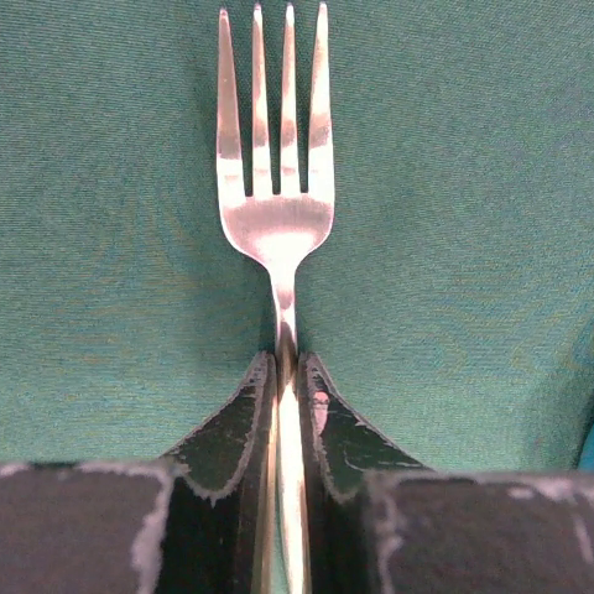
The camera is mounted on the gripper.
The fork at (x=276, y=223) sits 43 millimetres from the gripper's fingertips.
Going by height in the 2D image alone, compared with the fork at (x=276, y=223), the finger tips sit lower.
